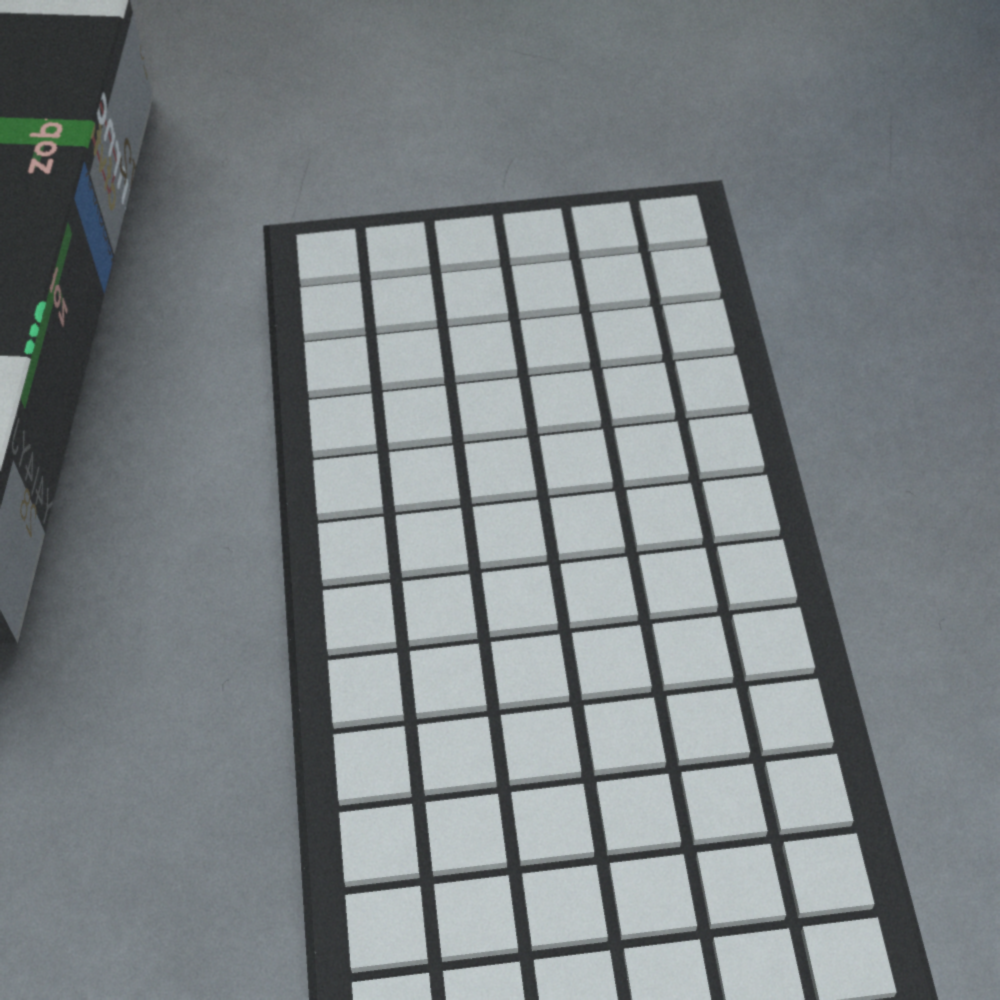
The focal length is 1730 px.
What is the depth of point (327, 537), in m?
0.418
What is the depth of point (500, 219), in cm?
47.9
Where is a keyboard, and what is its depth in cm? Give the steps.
Pixel: (564, 620)
Endpoints: (286, 622), (829, 589)
Size in pixels = sqrt((829 - 286)**2 + (622 - 589)**2) = 544 px
Actual size ~ 12.9 cm
Distance = focal length * actual size / size in pixels = 1730 * 12.9 / 544 = 41.0 cm
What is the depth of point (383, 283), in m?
0.463
